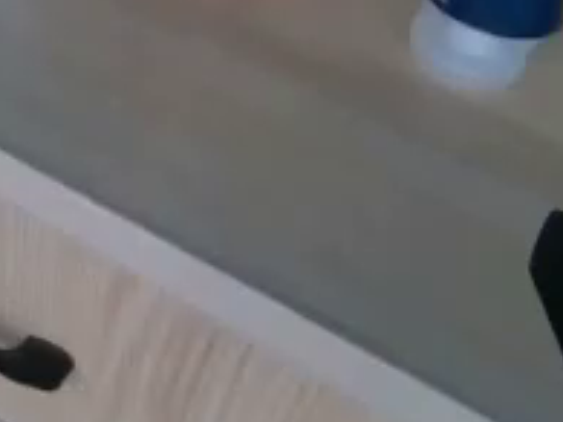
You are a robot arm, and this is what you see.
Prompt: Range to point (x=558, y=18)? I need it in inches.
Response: 14.0

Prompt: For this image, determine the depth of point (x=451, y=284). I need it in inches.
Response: 11.8

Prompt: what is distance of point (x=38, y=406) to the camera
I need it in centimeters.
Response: 36.8

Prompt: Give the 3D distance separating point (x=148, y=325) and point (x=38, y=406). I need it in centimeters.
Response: 8.9

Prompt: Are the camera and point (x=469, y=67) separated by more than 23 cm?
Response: Yes

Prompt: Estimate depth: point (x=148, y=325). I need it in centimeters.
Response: 31.0

